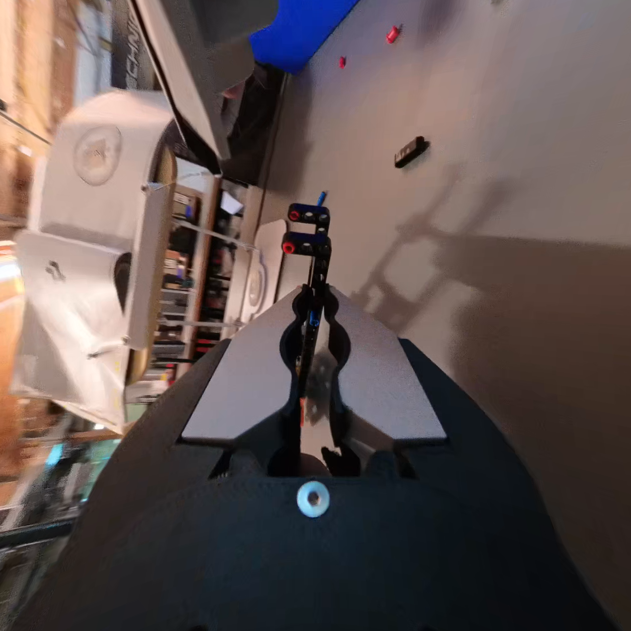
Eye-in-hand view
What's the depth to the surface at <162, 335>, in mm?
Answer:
That's 2970 millimeters.
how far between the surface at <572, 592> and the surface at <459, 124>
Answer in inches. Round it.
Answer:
That's roughly 8 inches.
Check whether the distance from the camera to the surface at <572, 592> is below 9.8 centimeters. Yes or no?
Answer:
Yes
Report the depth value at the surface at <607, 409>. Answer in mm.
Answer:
Approximately 90 millimeters.
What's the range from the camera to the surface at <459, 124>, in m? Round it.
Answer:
Depth: 0.16 meters.
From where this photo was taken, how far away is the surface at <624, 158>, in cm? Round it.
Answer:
Around 10 centimeters.
